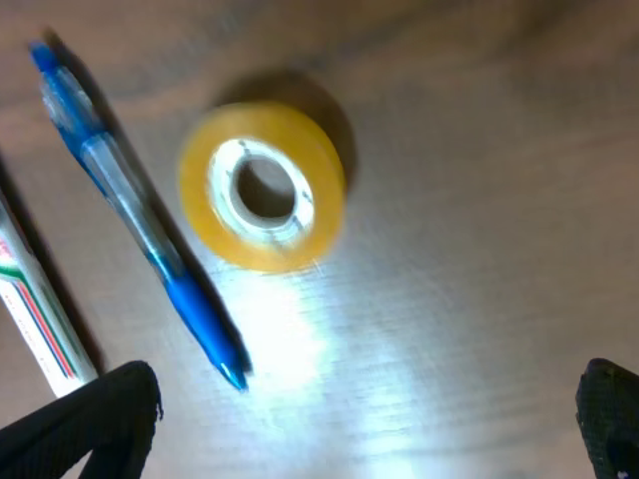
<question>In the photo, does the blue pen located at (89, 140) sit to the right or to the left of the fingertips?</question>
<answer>Left.</answer>
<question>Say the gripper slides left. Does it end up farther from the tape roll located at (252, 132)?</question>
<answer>No.</answer>
